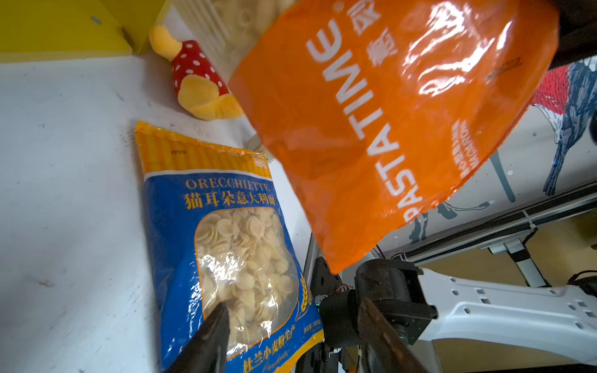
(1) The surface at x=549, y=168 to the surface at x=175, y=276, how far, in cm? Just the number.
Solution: 68.0
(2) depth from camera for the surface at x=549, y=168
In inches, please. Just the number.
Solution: 18.1
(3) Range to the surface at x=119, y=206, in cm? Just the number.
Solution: 19.8
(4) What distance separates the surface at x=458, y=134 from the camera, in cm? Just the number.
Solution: 11.3
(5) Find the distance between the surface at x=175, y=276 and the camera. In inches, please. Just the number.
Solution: 7.3
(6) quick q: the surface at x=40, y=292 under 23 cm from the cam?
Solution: yes
